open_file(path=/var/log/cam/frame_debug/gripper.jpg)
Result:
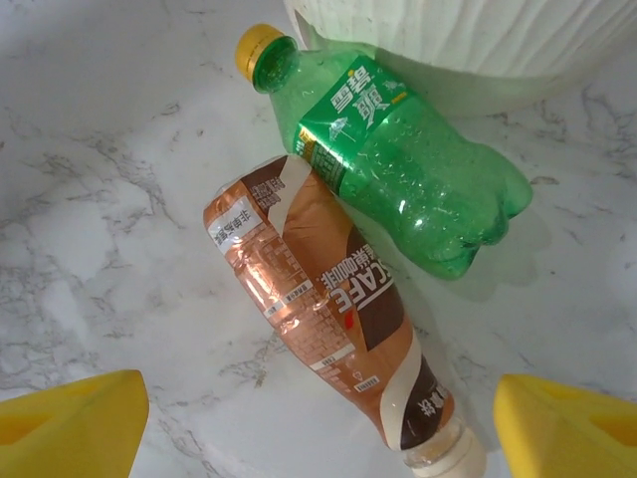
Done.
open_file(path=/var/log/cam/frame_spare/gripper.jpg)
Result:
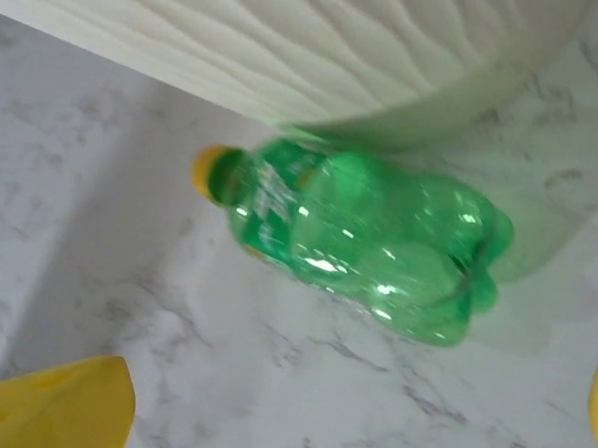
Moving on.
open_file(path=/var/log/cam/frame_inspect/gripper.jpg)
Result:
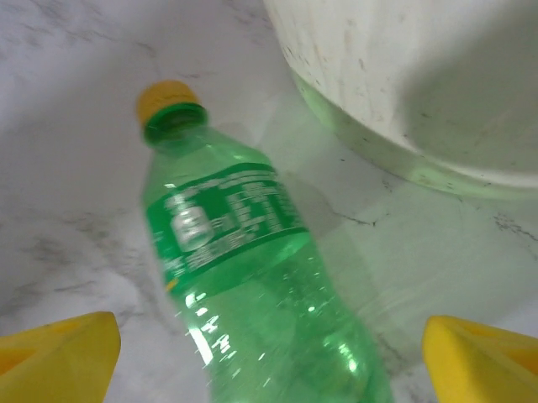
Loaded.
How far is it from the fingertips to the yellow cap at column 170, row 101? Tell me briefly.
About 10.4 cm from the yellow cap at column 170, row 101.
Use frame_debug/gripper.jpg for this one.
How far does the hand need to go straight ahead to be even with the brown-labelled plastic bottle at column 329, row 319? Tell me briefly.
Approximately 6.1 cm.
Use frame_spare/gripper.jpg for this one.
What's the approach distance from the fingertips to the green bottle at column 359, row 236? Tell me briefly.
Roughly 8.9 cm ahead of the tips.
